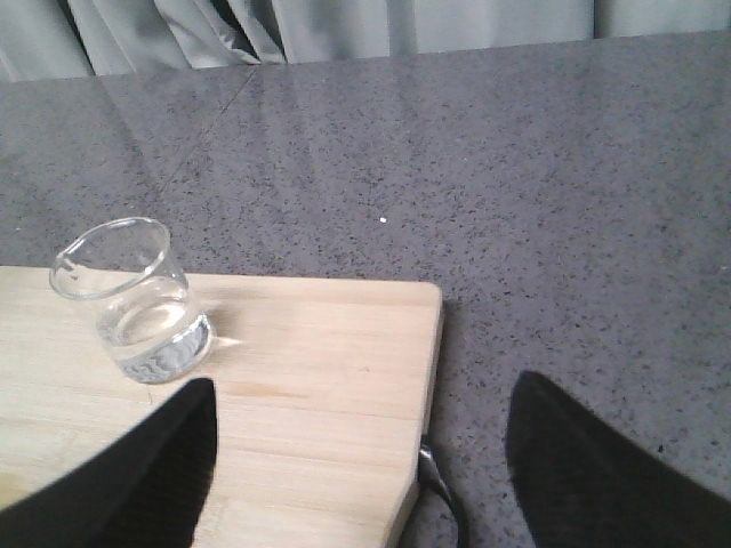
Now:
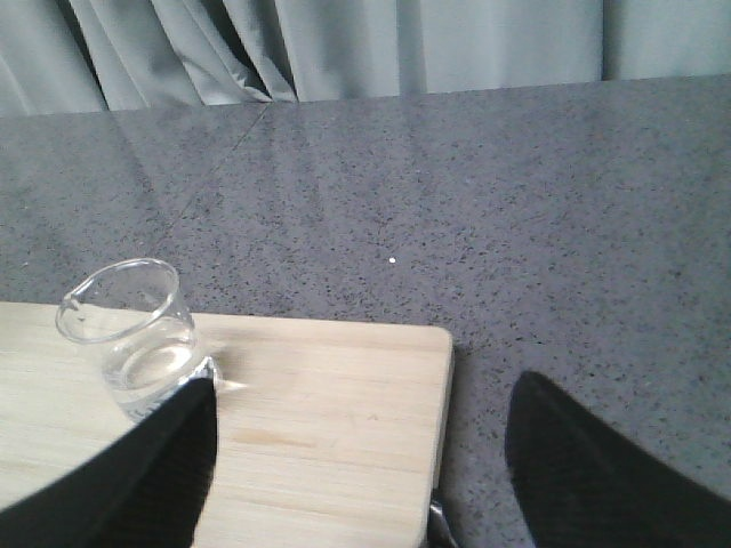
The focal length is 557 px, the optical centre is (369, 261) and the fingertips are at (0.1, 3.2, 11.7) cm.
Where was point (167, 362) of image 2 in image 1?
[161, 320]
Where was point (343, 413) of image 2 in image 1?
[335, 366]
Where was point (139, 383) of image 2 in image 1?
[135, 339]
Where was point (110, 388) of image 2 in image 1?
[105, 344]
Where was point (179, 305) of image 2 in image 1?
[173, 265]
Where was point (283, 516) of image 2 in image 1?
[278, 462]
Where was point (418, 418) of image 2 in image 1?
[408, 369]
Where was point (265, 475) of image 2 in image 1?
[260, 425]
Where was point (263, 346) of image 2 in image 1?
[256, 304]
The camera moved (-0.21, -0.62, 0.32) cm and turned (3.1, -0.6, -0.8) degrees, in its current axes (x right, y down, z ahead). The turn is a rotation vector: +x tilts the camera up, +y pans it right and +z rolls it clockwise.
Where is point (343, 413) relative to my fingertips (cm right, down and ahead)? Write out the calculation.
Same point in image 1: (335, 366)
Lens distortion: small
Without the rotation = (335, 366) rotated by (-3.1, 0.6, 0.8) degrees = (339, 397)
Disparity in y = 397 - 413 = -16 px
Pixels from centre = 397 - 261 = 136 px
Depth = (focal length · move down - pixels from centre · move ahead) / disparity = (557 · (-0.62) - 136 · 0.32) / (-16) = (-345.34 - 43.52) / (-16) = -388.86 / (-16) = 24.3 cm
Right of the camera = (x - centre x) · depth / focal length = (343 - 369) · 24.3 / 557 = -1.1 cm
Down from the camera = (y - centre y) · depth / focal length = (413 - 261) · 24.3 / 557 = 6.6 cm
Offset = (right, down, depth) - fingertips = (-1.1, 6.6, 24.3) - (0.1, 3.2, 11.7) = (-1.2, 3.4, 12.6) cm
Between the fingers? no
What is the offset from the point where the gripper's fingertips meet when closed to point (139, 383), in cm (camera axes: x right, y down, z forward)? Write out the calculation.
Same point in image 1: (135, 339)
Lens distortion: small, but the point shifts too little to triangulate reliably
Depth ≈ 23.0 cm
Right of the camera = (x - centre x) · depth / focal length = (139 - 369) · 23.0 / 557 = -9.5 cm
Down from the camera = (y - centre y) · depth / focal length = (383 - 261) · 23.0 / 557 = 5.0 cm
Offset = (right, down, depth) - fingertips = (-9.5, 5.0, 23.0) - (0.1, 3.2, 11.7) = (-9.6, 1.8, 11.3) cm
Between the fingers? no
